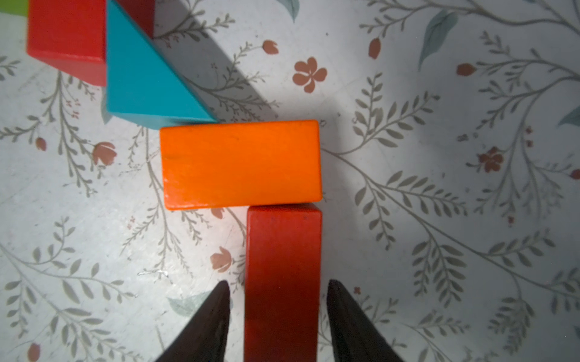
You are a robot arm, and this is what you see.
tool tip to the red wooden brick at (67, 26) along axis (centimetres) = 2.6
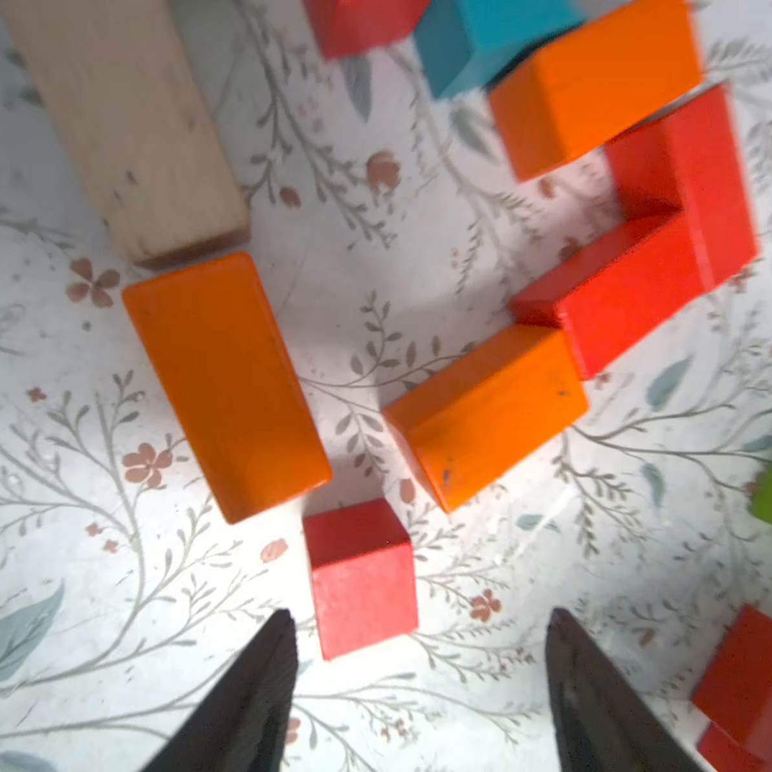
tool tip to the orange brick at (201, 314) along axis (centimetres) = 3.4
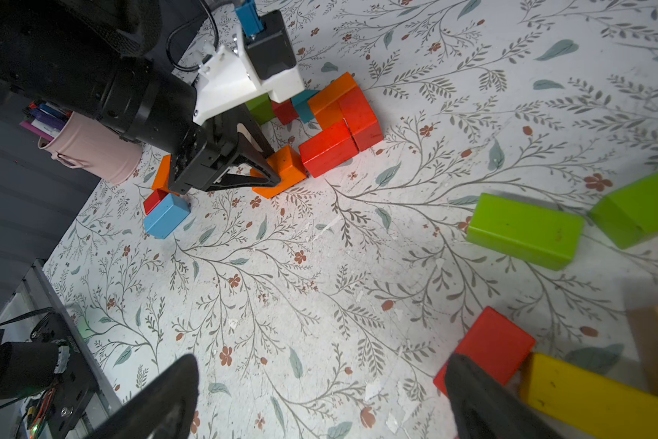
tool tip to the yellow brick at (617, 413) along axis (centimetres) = 1.5
